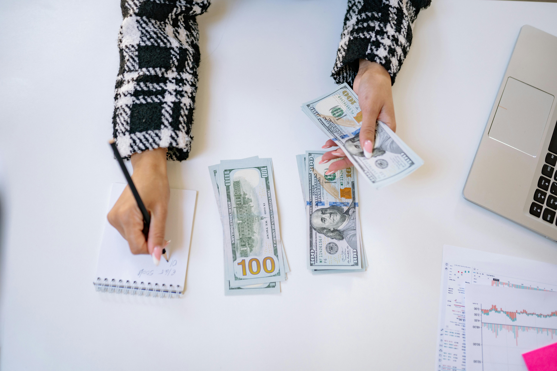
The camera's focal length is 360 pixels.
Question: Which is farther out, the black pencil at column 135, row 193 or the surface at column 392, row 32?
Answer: The surface at column 392, row 32.

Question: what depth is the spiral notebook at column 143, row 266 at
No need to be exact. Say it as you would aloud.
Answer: Forty-nine centimetres.

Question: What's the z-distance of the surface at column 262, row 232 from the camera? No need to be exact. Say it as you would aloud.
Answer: Fifty-one centimetres.

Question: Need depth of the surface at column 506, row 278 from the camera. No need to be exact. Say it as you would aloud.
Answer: Fifty-one centimetres.

